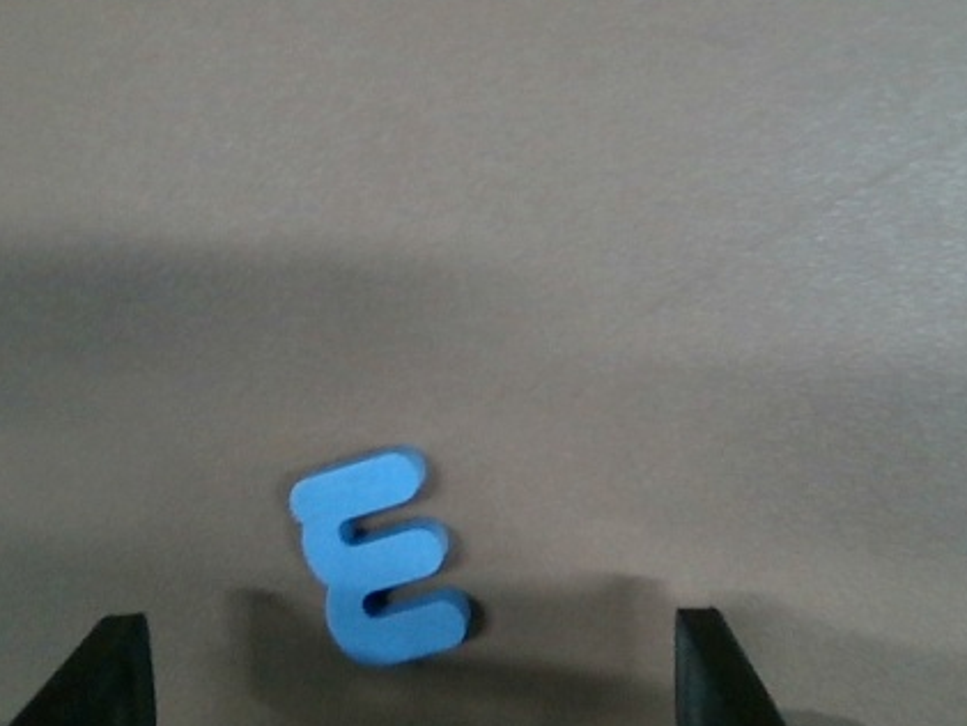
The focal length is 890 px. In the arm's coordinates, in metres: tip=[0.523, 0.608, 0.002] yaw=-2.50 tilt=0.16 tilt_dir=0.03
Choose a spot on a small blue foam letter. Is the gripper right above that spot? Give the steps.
Small blue foam letter: at (359, 561)
Where the gripper would land: (415, 623)
Error right in the picture ≈ -0.010 m
Error up in the picture ≈ 0.012 m
Picture right, in the arm's axes = (cos(yaw), sin(yaw)) = (cos(-2.50), sin(-2.50)) = (-0.801, -0.598)
Picture up, in the arm's axes = (-sin(yaw), cos(yaw)) = (0.598, -0.801)
Move = error right × picture right + error up × picture up = -0.010 × (-0.801, -0.598) + 0.012 × (0.598, -0.801) = (0.015, -0.004) m
Goal = tip + move = (0.523, 0.608) + (0.015, -0.004) = (0.538, 0.604) m
Distance to move = √(0.015² + (-0.004)²) = 0.016 m
Lined up (within 0.02 m)? 0.016 < 0.02, so yes
